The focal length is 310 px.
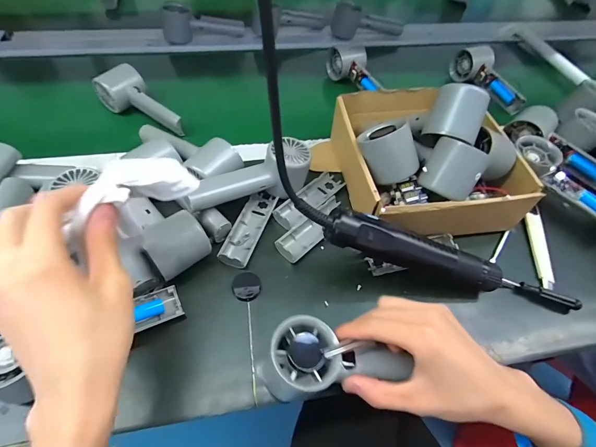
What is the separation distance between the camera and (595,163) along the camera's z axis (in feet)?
1.43

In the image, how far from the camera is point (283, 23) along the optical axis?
641 millimetres

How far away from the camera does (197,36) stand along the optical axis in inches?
24.48

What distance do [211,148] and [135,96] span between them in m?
0.20

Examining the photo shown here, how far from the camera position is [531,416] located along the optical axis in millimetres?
231

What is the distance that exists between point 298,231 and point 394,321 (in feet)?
0.54

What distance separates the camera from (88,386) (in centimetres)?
17.7

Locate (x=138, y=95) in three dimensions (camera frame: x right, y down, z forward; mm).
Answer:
(-242, -194, 477)

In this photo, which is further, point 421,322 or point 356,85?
point 356,85

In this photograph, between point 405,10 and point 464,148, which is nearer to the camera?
point 464,148

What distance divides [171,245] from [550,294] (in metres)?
0.40

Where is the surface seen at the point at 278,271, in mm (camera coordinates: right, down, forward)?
(-22, 54, 355)

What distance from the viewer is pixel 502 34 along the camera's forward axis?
709mm

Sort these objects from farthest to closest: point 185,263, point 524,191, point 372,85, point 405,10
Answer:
1. point 405,10
2. point 372,85
3. point 524,191
4. point 185,263

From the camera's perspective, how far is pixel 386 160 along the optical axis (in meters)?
0.35

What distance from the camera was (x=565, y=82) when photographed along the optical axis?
61.8 cm

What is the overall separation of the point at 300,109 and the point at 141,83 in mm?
400

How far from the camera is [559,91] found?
64.3 cm

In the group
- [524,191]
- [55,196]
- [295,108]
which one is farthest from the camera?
[295,108]

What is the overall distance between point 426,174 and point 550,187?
0.20 m

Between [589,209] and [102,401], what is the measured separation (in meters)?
0.54

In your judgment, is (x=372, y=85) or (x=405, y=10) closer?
(x=372, y=85)

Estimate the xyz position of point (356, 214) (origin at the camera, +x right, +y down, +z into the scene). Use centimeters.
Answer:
(5.4, -0.8, 29.2)
